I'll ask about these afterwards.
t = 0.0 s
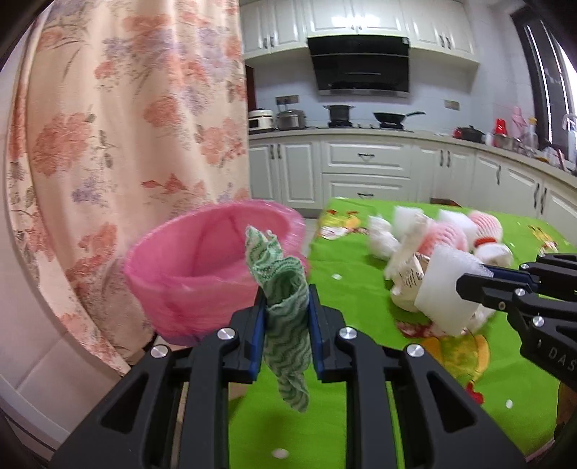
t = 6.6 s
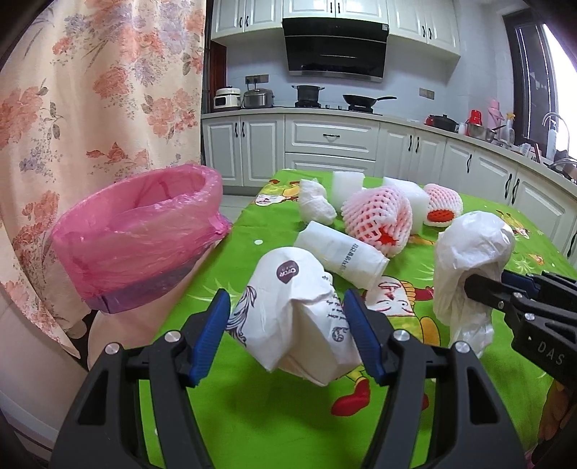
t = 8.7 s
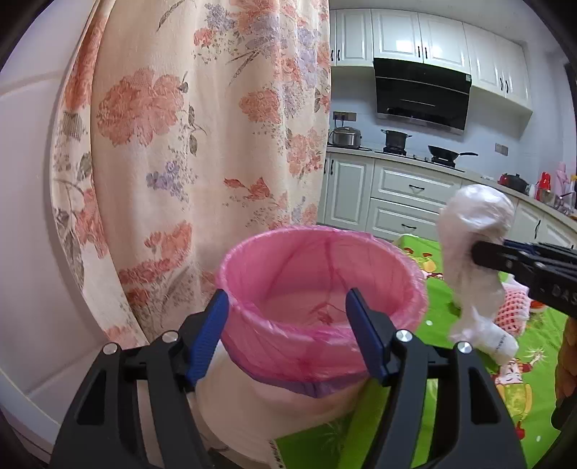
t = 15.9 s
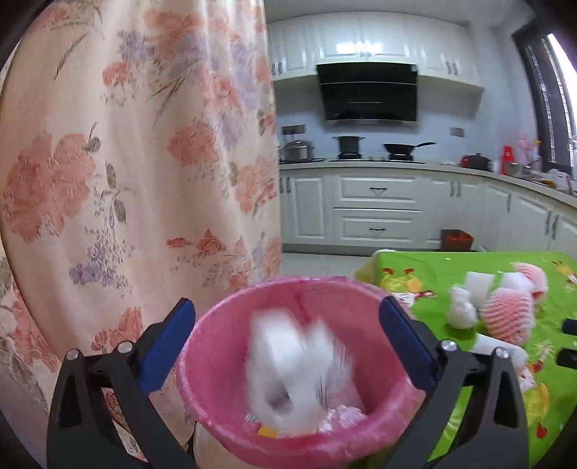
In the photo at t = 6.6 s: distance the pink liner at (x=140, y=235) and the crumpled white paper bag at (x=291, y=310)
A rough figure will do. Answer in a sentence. Taking depth into account, the pink liner at (x=140, y=235) and the crumpled white paper bag at (x=291, y=310) are 14 cm apart.
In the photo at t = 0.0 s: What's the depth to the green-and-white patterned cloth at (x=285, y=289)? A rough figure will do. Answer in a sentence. Looking through the camera, the green-and-white patterned cloth at (x=285, y=289) is about 11 cm away.
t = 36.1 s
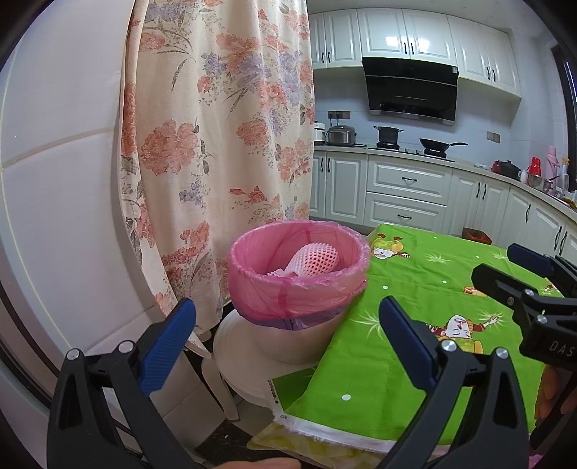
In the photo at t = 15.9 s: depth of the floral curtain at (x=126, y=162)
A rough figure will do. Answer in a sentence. Seen from the camera, the floral curtain at (x=126, y=162) lies at a depth of 21 cm.
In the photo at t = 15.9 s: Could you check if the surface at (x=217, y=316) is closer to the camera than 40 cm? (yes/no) yes
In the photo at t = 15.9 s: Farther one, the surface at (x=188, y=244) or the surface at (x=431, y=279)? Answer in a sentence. Of the surface at (x=188, y=244) and the surface at (x=431, y=279), the one sitting further away is the surface at (x=431, y=279).
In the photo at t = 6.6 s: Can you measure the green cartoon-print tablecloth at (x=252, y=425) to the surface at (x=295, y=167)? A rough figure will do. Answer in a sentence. The distance separating the green cartoon-print tablecloth at (x=252, y=425) and the surface at (x=295, y=167) is roughly 180 cm.
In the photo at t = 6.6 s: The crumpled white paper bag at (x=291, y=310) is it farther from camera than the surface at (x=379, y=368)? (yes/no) yes
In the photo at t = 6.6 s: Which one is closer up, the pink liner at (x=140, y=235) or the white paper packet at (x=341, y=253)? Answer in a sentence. In the comparison between the pink liner at (x=140, y=235) and the white paper packet at (x=341, y=253), the closer to the camera is the pink liner.
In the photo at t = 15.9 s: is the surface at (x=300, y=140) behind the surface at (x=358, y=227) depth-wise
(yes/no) yes
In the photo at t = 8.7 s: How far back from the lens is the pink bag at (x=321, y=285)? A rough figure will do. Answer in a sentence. The z-distance from the camera to the pink bag at (x=321, y=285) is 39 cm.
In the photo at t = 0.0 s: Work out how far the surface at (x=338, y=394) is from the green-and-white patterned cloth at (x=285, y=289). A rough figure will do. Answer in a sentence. As the crow flies, the surface at (x=338, y=394) to the green-and-white patterned cloth at (x=285, y=289) is 13 cm.
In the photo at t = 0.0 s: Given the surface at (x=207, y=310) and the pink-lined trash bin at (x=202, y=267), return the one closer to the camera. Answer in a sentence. Comparing the surface at (x=207, y=310) and the pink-lined trash bin at (x=202, y=267), the smaller distance from the camera belongs to the surface at (x=207, y=310).
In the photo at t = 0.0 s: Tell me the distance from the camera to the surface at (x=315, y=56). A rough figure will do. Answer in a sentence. From where the picture was taken, the surface at (x=315, y=56) is about 150 cm away.
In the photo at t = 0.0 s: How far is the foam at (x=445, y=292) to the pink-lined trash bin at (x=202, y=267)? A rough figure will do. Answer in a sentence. The real-world distance between the foam at (x=445, y=292) and the pink-lined trash bin at (x=202, y=267) is approximately 39 cm.
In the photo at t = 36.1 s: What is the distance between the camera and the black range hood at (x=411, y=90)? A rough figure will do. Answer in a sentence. Looking through the camera, the black range hood at (x=411, y=90) is about 148 cm away.
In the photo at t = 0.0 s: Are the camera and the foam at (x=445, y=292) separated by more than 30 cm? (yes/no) no
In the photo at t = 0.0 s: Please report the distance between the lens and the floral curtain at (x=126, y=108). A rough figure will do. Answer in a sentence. Seen from the camera, the floral curtain at (x=126, y=108) lies at a depth of 28 cm.
